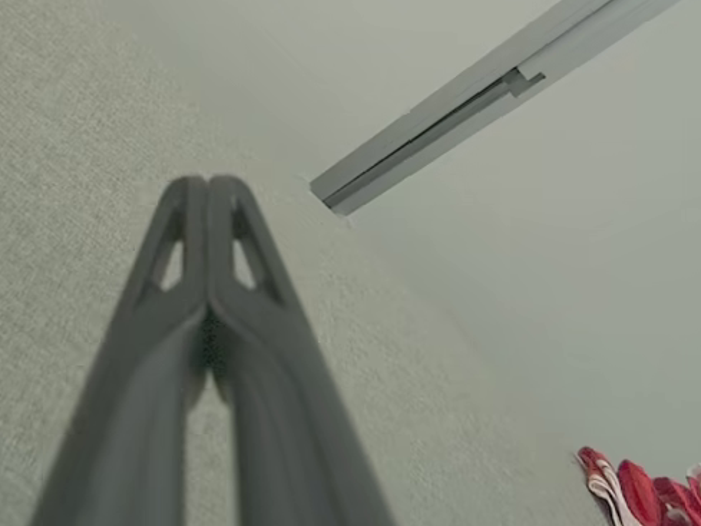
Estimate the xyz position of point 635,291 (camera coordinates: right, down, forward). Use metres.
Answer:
(0.328, 0.028, 0.910)

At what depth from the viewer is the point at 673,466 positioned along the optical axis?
108.1cm

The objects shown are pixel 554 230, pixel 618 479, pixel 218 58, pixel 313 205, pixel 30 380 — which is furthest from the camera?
pixel 554 230

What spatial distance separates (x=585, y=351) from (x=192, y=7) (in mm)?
643

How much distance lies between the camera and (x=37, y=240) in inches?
9.28

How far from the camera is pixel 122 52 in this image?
1.207 ft

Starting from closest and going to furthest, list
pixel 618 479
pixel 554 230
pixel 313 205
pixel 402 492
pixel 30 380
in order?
pixel 30 380 < pixel 402 492 < pixel 313 205 < pixel 618 479 < pixel 554 230

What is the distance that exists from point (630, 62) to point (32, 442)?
2.278 ft

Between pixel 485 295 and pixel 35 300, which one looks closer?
pixel 35 300

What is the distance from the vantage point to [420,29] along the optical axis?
0.703m

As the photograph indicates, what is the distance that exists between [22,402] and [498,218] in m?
0.705

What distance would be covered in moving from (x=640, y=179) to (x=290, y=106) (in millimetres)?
384

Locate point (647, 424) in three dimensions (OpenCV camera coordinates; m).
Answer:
(0.379, 0.205, 1.040)

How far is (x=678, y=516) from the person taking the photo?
59.4 cm

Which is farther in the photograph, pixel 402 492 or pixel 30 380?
pixel 402 492

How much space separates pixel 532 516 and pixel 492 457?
0.123 ft

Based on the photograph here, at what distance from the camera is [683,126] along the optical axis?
775 mm

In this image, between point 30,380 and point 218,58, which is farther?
point 218,58

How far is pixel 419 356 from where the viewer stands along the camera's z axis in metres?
0.443

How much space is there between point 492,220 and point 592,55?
0.214 m

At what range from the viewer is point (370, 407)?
356 millimetres

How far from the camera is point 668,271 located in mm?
890

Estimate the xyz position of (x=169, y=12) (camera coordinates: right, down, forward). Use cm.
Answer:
(-18.3, -25.7, 68.2)
